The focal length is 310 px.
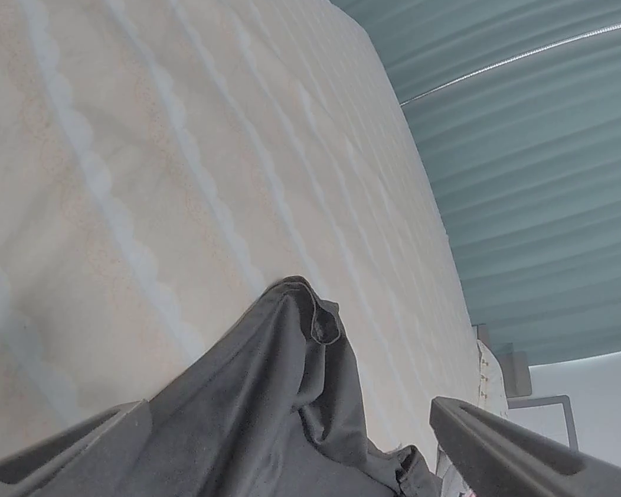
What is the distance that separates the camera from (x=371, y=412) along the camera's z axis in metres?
0.338

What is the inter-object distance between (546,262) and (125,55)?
1.825 m

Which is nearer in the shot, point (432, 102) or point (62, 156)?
point (62, 156)

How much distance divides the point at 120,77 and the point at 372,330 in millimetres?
375

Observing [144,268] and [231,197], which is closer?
[144,268]

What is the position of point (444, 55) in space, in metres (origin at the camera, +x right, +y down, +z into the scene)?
(0.623, -0.883, 1.216)

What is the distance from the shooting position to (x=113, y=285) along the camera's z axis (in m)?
0.142

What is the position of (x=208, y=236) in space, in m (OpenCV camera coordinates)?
(-0.071, -0.009, 0.205)

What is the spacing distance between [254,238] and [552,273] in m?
1.748

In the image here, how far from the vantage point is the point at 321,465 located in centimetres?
23.7

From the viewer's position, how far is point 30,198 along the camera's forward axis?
0.372 ft

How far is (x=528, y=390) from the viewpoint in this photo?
1.427m

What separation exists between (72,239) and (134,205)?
4.3 cm

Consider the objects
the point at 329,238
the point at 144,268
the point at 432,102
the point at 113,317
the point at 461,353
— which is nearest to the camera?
the point at 113,317

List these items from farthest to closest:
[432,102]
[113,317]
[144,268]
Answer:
1. [432,102]
2. [144,268]
3. [113,317]

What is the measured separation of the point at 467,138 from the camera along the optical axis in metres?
1.331

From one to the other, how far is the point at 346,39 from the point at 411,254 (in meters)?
0.600

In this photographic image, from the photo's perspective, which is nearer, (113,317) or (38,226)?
(38,226)

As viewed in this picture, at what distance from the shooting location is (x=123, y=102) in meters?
0.166

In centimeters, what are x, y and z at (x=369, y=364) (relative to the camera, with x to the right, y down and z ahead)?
(7.3, 14.1, 35.7)

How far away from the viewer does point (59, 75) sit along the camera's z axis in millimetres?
131

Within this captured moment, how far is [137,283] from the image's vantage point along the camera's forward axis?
0.155m

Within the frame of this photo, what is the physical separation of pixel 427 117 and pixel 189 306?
1.506m
